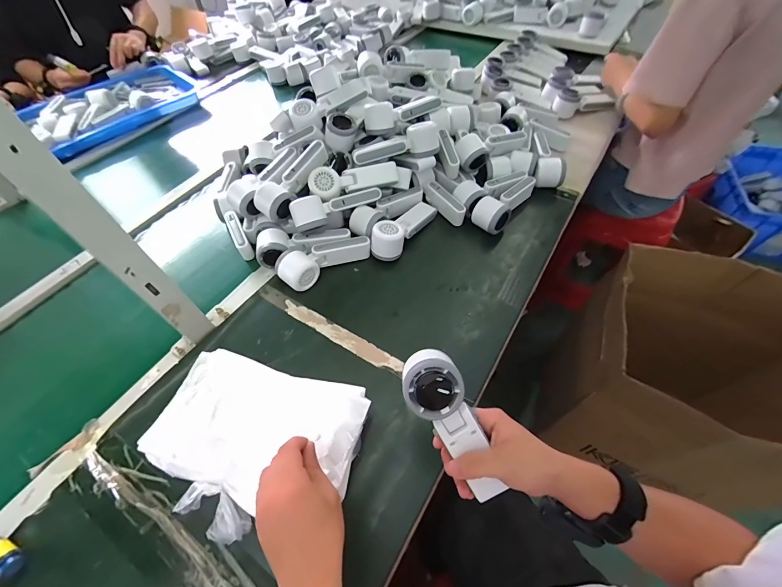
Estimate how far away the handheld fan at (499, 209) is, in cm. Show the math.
Endpoints: (529, 176), (485, 231)
Actual size ≈ 14.2 cm
Size in the image = √((529 − 485)² + (231 − 176)²) = 70 px
Focal length ≈ 350 px
Depth = focal length × actual size / size in the image = 350 × 14.2 / 70 = 71.0 cm
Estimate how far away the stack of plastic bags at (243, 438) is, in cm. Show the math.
Endpoints: (139, 439), (345, 495)
Actual size ≈ 26.4 cm
Size in the image = √((345 − 139)² + (495 − 439)²) = 213 px
Depth = focal length × actual size / size in the image = 350 × 26.4 / 213 = 43.4 cm
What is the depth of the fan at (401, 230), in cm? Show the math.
Endpoints: (423, 202), (374, 257)
Actual size ≈ 14.0 cm
Size in the image = √((423 − 374)² + (257 − 202)²) = 74 px
Depth = focal length × actual size / size in the image = 350 × 14.0 / 74 = 66.2 cm
